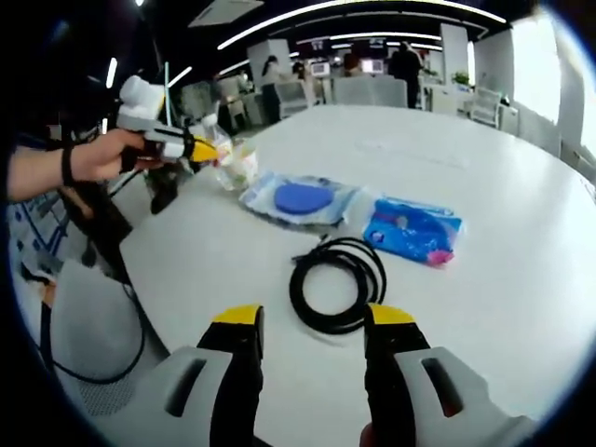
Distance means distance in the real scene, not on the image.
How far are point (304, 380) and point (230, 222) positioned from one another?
11.19 inches

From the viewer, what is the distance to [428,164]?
37.8 centimetres

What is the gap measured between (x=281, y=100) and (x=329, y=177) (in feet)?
8.324

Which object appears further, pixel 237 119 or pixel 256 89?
pixel 237 119

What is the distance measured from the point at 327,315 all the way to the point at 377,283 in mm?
65

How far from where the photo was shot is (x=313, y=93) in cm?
229.2

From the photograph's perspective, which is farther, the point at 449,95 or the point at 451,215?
the point at 449,95

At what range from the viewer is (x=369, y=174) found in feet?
1.247

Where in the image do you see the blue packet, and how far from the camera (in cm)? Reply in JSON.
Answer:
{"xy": [414, 226], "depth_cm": 24.3}

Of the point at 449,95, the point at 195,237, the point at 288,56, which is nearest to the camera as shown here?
the point at 195,237

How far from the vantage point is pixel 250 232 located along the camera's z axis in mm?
312

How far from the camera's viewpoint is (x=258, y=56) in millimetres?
3025

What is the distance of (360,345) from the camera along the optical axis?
160mm

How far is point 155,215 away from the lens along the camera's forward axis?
43.0 cm

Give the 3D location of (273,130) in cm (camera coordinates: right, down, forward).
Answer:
(-14.2, -36.1, 75.6)

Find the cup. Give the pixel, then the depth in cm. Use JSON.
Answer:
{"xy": [242, 166], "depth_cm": 36.6}

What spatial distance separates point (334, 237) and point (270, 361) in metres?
0.183

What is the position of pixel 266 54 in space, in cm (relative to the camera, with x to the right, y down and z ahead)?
(-82.5, -331.4, 292.4)

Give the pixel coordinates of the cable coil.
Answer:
(337, 284)

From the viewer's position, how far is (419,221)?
241 millimetres
